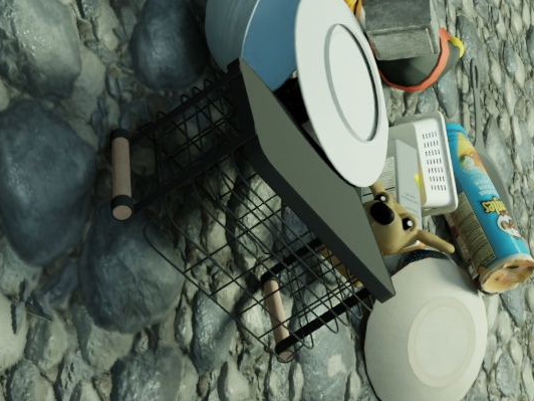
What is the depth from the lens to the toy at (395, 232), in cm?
99.0
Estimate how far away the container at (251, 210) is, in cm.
80.6
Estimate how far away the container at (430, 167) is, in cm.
114.8
